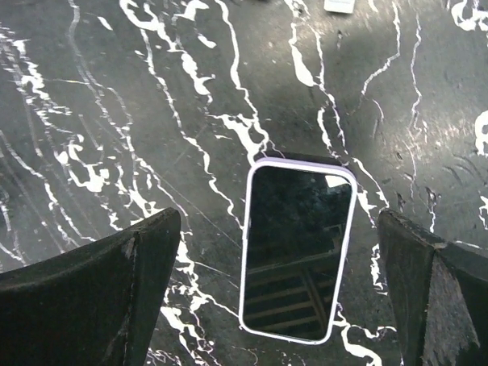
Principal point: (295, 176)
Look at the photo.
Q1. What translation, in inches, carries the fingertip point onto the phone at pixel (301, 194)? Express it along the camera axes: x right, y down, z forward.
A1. (0.5, -0.2, 3.6)

